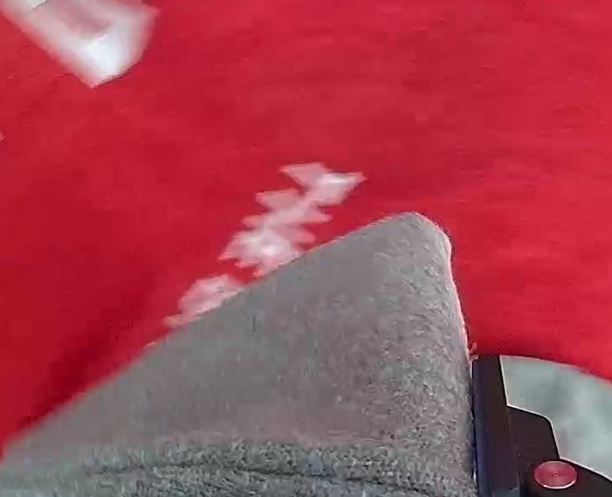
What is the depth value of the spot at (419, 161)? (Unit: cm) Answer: The depth is 30.3 centimetres.
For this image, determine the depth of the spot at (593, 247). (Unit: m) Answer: 0.287 metres.
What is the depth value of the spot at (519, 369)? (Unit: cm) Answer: Estimated at 32.1 centimetres.
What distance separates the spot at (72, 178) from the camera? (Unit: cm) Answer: About 31.7 centimetres from the camera.
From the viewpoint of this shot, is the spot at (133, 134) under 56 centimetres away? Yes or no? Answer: Yes
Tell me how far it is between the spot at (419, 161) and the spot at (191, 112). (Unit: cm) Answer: Somewhere around 15.5 centimetres.
